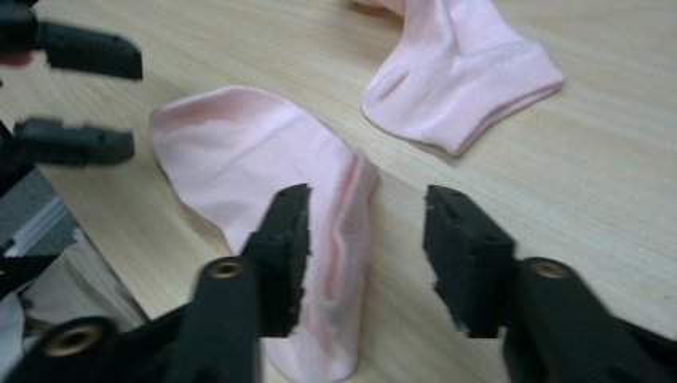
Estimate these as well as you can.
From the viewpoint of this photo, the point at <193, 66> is 25.2 centimetres away.
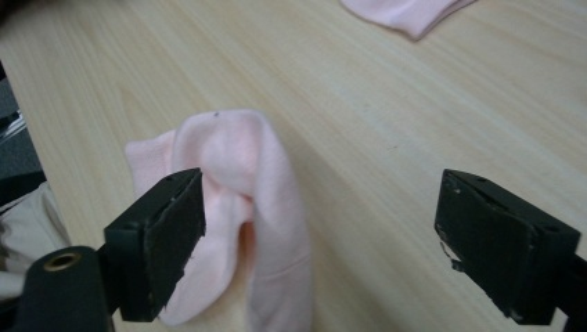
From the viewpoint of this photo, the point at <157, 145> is 16.6 centimetres away.
